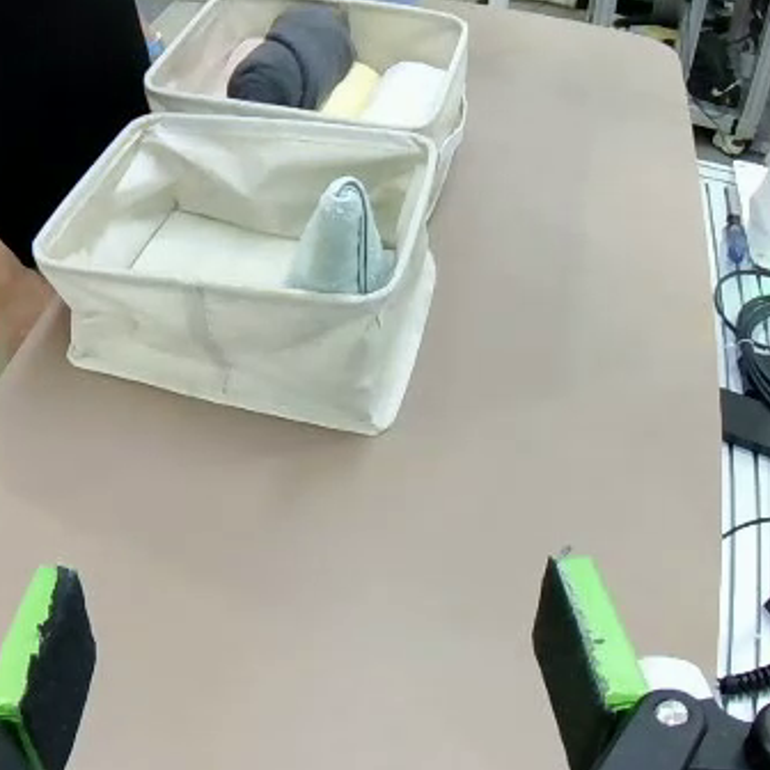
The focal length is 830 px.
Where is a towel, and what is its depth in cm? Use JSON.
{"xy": [303, 60], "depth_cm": 74.0}
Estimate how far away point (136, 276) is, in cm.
57.4
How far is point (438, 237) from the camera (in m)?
0.779
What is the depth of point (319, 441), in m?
0.628
